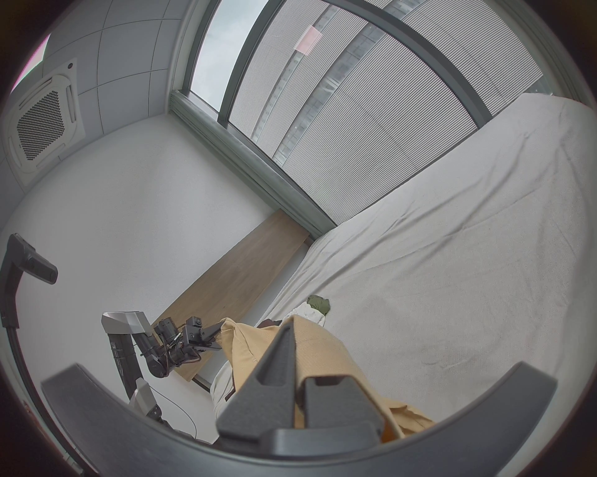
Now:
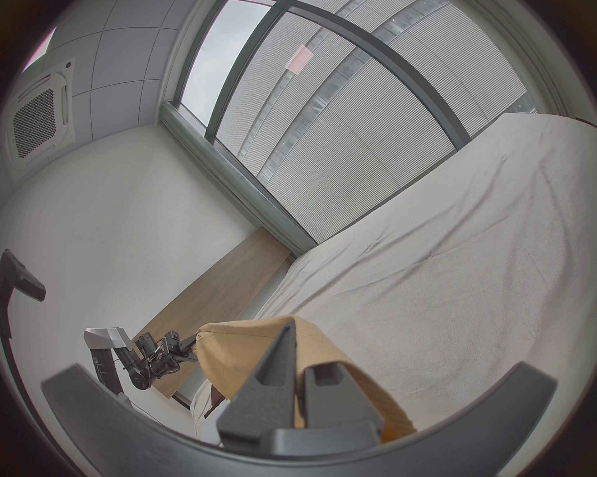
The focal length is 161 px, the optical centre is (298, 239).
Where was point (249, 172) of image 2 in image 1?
[264, 154]
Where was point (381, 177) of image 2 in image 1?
[402, 154]
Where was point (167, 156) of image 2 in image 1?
[180, 143]
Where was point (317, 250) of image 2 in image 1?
[337, 231]
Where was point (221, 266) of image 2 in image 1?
[240, 248]
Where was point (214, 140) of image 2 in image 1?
[227, 124]
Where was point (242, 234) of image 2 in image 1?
[260, 217]
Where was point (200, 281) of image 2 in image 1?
[220, 263]
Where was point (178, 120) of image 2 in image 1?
[189, 107]
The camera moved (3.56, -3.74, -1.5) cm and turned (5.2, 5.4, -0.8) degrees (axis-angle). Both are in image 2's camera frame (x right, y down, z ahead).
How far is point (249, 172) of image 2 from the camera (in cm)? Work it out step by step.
Same point in image 1: (264, 154)
Lens distortion: too large to triangulate
Depth by eye ≈ 147.3 cm
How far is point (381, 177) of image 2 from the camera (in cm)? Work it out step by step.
Same point in image 1: (402, 154)
Lens distortion: too large to triangulate
Depth by eye ≈ 97.6 cm
